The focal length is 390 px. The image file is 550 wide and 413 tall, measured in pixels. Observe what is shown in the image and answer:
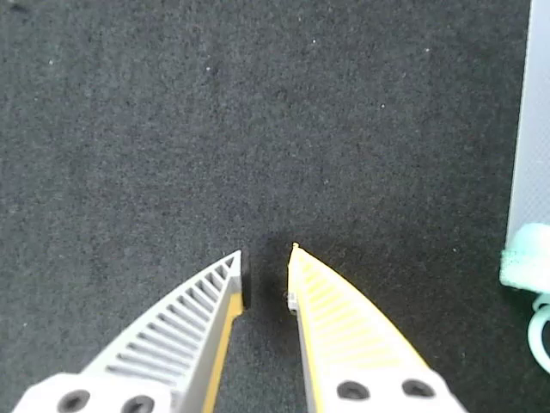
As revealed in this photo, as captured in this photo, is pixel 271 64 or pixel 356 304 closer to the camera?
pixel 356 304

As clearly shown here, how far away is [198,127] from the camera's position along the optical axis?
162 millimetres

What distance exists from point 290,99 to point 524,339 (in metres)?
0.128

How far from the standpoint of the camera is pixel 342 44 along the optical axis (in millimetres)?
157

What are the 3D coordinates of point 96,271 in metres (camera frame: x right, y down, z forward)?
(-0.071, 0.029, 0.165)

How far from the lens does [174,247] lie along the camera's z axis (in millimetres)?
162

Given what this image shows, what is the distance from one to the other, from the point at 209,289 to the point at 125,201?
7.2 centimetres

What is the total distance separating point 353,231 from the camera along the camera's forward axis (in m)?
0.154

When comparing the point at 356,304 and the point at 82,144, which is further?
the point at 82,144

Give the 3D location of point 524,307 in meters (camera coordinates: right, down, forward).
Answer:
(0.097, 0.040, 0.147)

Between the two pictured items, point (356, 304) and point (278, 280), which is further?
point (278, 280)

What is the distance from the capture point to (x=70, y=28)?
169 millimetres

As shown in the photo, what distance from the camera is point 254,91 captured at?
160 mm

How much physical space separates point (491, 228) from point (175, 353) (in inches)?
4.92

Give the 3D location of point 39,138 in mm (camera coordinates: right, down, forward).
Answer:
(-96, -27, 168)

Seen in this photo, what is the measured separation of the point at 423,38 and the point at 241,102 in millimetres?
76

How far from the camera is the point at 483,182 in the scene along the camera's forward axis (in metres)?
0.150

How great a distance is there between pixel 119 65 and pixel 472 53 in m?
0.143

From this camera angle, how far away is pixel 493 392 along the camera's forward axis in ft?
0.483

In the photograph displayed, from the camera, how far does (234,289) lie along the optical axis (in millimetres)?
120

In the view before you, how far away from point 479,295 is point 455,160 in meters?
0.052
